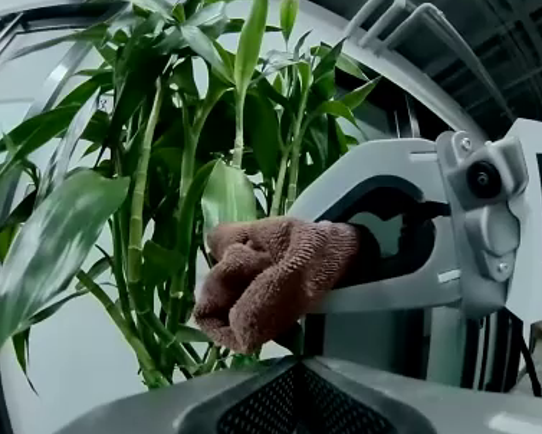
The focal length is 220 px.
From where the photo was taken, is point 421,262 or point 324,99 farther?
point 324,99

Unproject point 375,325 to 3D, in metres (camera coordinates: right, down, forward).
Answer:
(0.498, 0.512, 0.871)

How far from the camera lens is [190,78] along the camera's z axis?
270 millimetres

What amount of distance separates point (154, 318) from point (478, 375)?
87.32 inches

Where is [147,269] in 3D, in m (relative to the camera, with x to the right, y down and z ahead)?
(-0.129, 0.051, 0.208)

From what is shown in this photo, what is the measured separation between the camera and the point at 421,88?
153.3 cm

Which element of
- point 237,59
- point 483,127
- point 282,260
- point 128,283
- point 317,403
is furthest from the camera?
point 483,127

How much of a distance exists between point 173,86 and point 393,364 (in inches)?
52.14

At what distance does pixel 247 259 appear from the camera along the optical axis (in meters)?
0.101

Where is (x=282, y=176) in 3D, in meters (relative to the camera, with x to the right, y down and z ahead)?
(0.016, -0.060, 0.319)

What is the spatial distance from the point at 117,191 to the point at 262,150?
0.688ft

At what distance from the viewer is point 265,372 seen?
0.218ft

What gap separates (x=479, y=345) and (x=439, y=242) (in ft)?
6.573

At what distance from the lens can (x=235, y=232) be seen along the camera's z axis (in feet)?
0.384

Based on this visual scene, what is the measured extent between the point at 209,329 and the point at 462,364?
1938 mm

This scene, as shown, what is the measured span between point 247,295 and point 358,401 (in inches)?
2.39

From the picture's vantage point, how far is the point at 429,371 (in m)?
0.878

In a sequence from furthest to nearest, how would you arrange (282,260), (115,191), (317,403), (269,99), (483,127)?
(483,127) → (269,99) → (115,191) → (282,260) → (317,403)

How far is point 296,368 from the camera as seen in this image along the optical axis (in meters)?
0.078

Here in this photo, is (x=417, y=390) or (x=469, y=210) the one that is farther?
(x=469, y=210)

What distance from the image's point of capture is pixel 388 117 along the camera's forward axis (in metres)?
1.355

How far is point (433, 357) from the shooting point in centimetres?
91.4
